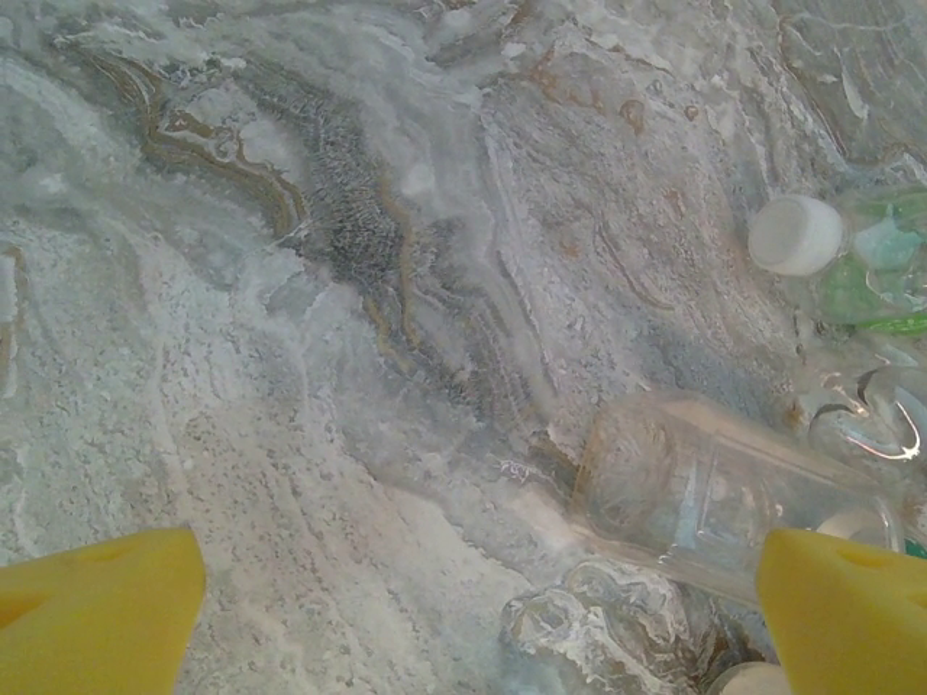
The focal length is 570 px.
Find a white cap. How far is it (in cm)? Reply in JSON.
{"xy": [797, 232], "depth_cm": 22.4}
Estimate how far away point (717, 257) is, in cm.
25.9
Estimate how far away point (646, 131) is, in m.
0.254
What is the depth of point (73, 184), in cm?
17.0
